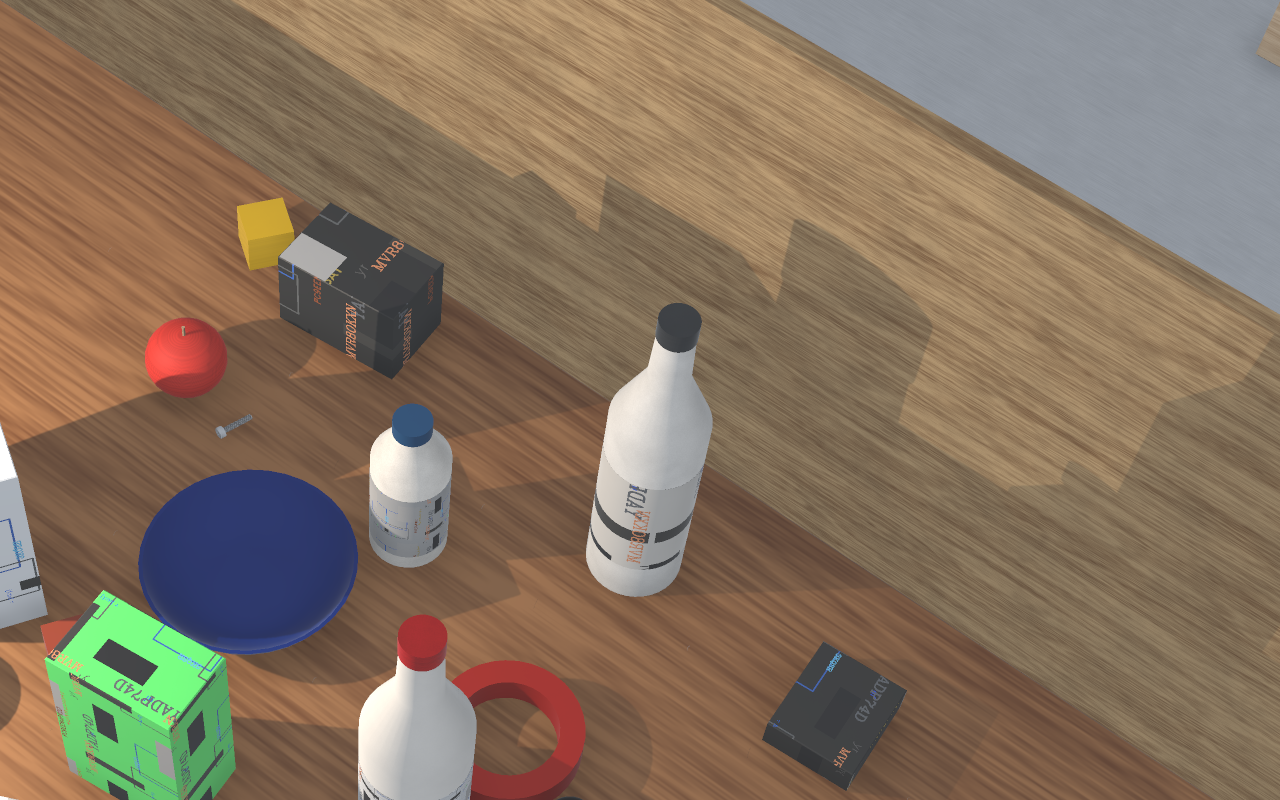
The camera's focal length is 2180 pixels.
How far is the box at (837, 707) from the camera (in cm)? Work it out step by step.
Actual size ≈ 9.0 cm
Opposite edges: (802, 764), (864, 666)
Size in pixels = √((864 - 802)² + (764 - 666)²) = 116 px
Distance from the camera = focal length × actual size / size in pixels = 2180 × 9.0 / 116 = 169.1 cm
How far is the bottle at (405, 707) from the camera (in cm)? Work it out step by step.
Actual size ≈ 6.9 cm
Opposite edges: (363, 707), (472, 707)
Size in pixels = 472 - 363 = 109 px
Distance from the camera = focal length × actual size / size in pixels = 2180 × 6.9 / 109 = 138.0 cm
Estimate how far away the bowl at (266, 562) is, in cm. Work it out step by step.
Actual size ≈ 16.3 cm
Opposite edges: (138, 562), (357, 562)
Size in pixels = 357 - 138 = 219 px
Distance from the camera = focal length × actual size / size in pixels = 2180 × 16.3 / 219 = 162.3 cm
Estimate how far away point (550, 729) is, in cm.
162.4
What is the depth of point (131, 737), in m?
1.454
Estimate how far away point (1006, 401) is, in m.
1.884
